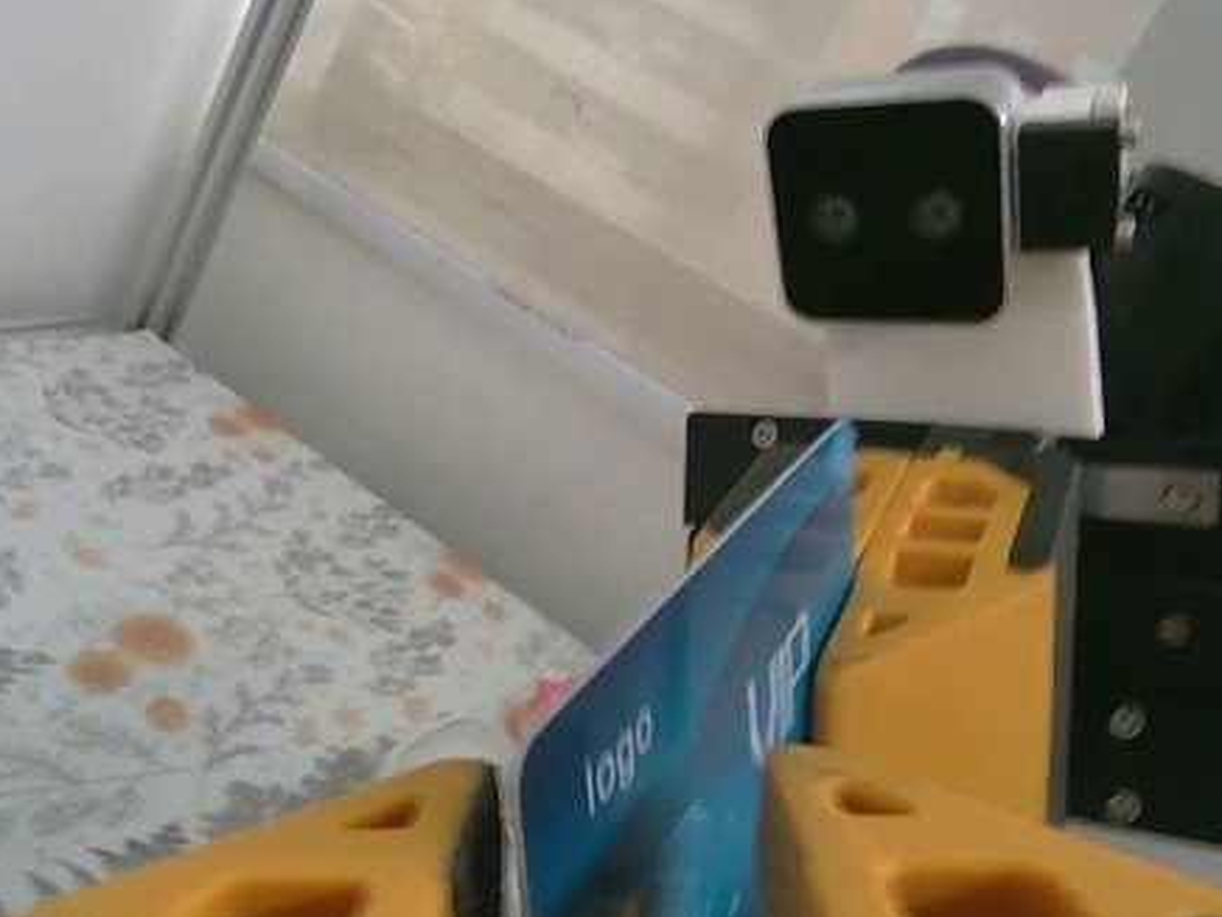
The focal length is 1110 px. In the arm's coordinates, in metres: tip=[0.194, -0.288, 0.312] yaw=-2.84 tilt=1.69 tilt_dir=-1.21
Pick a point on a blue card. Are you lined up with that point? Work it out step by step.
Blue card: pixel (637, 775)
Spot straight below the gripper: (627, 807)
Offset right in the image ≈ -0.002 m
Offset up in the image ≈ -0.002 m
Image right, in the arm's axes = (cos(yaw), sin(yaw)) = (cos(-2.84), sin(-2.84)) = (-0.955, -0.297)
Image up, in the arm's axes = (-sin(yaw), cos(yaw)) = (0.297, -0.955)
Move = offset right × image right + offset up × image up = -0.002 × (-0.955, -0.297) + (-0.002) × (0.297, -0.955) = (0.001, 0.003) m
New position = tip + move = (0.194, -0.288) + (0.001, 0.003) = (0.195, -0.285) m
Length of the move = √(0.001² + 0.003²) = 0.003 m
Lined up (within 0.02 m)? 0.003 < 0.02, so yes
